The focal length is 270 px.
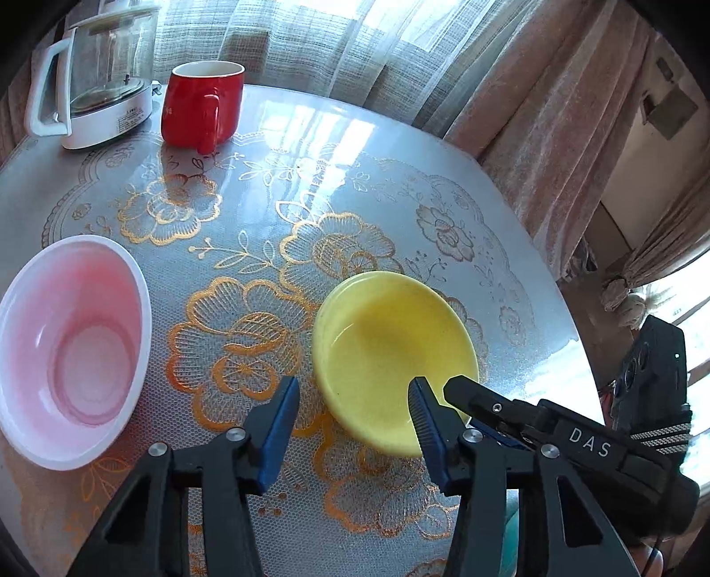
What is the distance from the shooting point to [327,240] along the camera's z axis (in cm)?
23.1

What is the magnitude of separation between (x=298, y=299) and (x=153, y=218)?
0.142m

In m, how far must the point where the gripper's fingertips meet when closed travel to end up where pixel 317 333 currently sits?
0.030

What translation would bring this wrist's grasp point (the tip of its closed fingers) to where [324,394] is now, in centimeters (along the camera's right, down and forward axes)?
(-1.3, 0.7, -0.2)

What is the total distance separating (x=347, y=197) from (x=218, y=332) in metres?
0.193

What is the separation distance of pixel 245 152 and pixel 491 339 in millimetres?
334

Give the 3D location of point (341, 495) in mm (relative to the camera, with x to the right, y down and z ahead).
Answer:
(-6, 115, 141)

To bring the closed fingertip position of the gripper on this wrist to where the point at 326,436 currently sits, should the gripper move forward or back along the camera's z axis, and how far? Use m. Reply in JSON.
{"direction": "forward", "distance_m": 0.025}

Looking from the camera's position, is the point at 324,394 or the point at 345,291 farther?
the point at 345,291

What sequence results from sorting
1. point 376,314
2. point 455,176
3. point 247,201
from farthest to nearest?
point 455,176
point 247,201
point 376,314

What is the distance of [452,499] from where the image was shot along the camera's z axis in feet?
0.538

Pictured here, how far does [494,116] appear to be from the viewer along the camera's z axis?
22.71 inches

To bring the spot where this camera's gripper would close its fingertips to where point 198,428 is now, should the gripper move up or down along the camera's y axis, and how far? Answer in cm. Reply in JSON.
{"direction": "down", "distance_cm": 3.3}

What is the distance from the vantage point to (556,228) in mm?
918

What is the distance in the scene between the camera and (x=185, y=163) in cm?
20.6

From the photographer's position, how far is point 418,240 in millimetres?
288

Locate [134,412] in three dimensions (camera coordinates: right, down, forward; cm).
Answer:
(-12.6, 6.0, 11.2)

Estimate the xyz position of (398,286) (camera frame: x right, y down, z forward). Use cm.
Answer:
(3.2, -1.6, 18.5)

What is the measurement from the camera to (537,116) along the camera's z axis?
492 mm

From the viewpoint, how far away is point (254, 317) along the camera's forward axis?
0.569ft

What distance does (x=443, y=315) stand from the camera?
18.9cm

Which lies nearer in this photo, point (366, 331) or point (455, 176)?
point (366, 331)

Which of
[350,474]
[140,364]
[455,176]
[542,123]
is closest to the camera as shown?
[140,364]

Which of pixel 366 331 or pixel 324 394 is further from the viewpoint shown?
pixel 366 331

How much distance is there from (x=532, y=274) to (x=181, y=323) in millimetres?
496

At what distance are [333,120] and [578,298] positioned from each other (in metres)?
2.110

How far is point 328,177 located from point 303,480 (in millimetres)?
285
